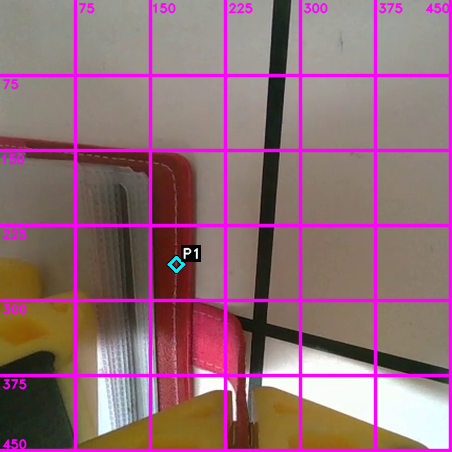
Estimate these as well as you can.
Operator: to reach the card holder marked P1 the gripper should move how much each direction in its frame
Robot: Left: 0.7 inches / up: 0.8 inches / forward: 1.3 inches
